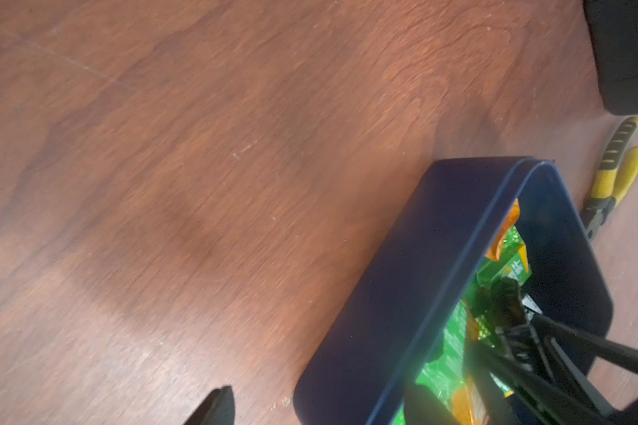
By how much should the gripper move forward to bring its tips level with the yellow-handled pliers at (x=601, y=202)? Tell me briefly.
I'd say 8.2 in.
What's the horizontal offset of the yellow-handled pliers at (x=601, y=202) from the tool tip in this view? Tell me briefly.
Looks like 11.0 in right.
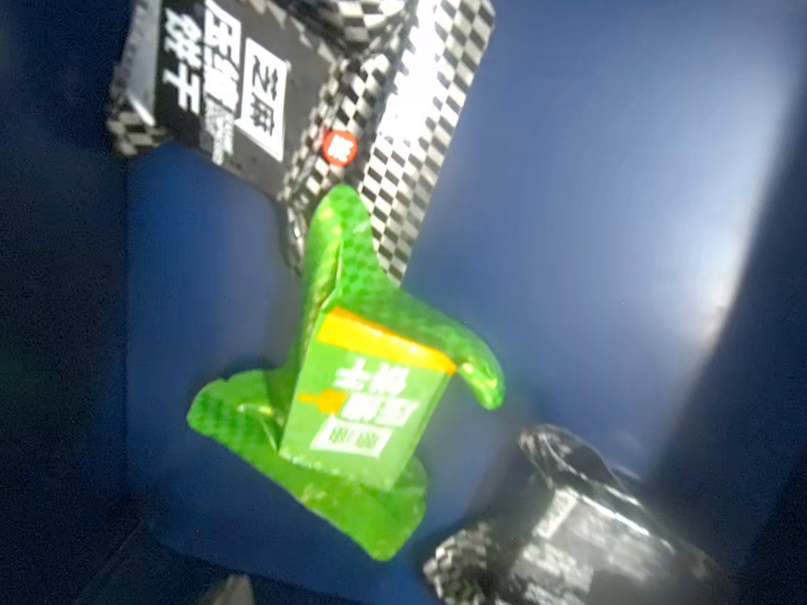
By how much should the gripper move forward to bring its tips level with the green packet? Tell me briefly.
I'd say 1.4 in.
What's the horizontal offset of the green packet from the tool tip in this view? Tell me briefly.
Looks like 1.0 in left.
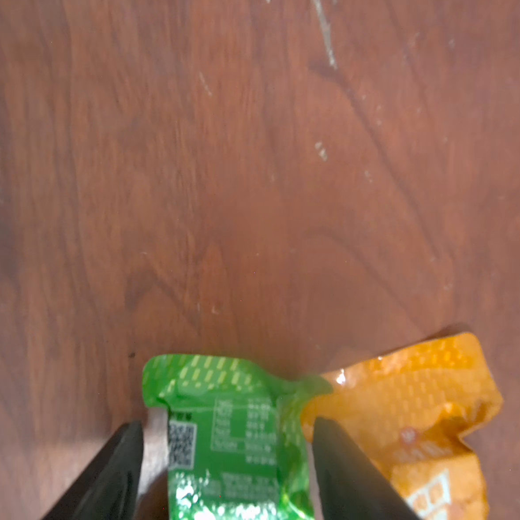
By how much should the gripper move forward to bring its tips level with the orange packet? Tell me briefly.
I'd say 0.5 in.
What's the horizontal offset of the orange packet from the tool tip in this view? Tell me briefly.
Looks like 2.6 in right.
